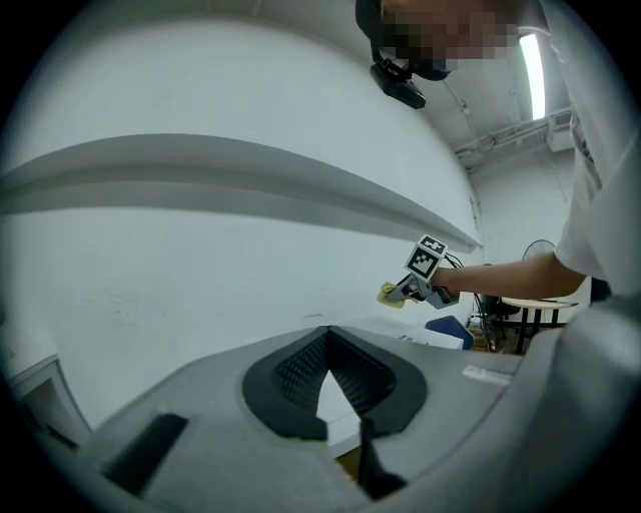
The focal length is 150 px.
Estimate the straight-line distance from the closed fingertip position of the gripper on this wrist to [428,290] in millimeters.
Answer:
292

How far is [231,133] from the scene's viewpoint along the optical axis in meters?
0.316

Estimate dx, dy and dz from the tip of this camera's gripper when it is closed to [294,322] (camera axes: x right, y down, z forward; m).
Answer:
(-0.105, 0.185, 0.392)

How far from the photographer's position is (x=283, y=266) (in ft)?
1.669

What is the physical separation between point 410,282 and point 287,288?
0.376m

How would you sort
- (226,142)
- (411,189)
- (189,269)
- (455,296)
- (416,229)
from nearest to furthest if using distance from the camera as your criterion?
(455,296), (226,142), (189,269), (411,189), (416,229)

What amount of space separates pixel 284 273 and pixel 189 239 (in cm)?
32.9

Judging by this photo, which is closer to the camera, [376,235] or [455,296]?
[455,296]

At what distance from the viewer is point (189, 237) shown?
0.382 metres

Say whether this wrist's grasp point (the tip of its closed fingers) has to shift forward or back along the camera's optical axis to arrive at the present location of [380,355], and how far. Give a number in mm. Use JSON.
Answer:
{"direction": "back", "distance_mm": 44}

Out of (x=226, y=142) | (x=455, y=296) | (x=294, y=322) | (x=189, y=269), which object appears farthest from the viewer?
(x=294, y=322)

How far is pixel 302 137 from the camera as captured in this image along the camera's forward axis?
1.383 feet

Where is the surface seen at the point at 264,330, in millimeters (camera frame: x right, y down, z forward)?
(-191, 252, 454)

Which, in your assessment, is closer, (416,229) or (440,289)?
(440,289)

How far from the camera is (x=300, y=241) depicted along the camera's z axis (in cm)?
54.5

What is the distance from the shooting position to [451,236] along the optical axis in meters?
1.319

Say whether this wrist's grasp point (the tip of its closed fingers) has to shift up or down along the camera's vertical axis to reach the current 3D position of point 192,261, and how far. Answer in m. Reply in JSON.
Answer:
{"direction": "up", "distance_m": 0.033}

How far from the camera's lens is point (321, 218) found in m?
0.592

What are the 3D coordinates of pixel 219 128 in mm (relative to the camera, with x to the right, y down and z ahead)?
(-284, -349, 298)

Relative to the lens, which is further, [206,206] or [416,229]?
[416,229]

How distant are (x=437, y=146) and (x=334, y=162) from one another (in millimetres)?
1588

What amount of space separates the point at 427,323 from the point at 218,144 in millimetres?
1334

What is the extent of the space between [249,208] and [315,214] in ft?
0.807

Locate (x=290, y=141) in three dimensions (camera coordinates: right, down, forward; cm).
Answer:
(-9.7, -34.8, 40.0)

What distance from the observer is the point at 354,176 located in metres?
0.528

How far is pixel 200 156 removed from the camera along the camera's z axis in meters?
0.350

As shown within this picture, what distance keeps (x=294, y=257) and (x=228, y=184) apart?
34.3cm
